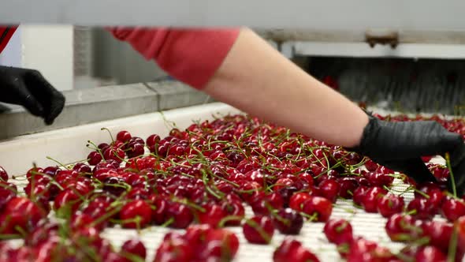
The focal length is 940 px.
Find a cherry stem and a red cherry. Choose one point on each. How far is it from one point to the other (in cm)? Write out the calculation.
Cherry stem: at (451, 174), depth ≈ 86.5 cm
Red cherry: at (402, 228), depth ≈ 78.5 cm
Difference in the image plane ≈ 7.2 cm
Depth difference = 86.5 − 78.5 = 8.0 cm
Straight-line distance = √(difference in the image plane² + depth difference²) = √(7.2² + 8.0²) = 10.8 cm
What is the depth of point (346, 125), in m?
0.85
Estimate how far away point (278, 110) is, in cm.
82.2
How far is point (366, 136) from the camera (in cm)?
86.0
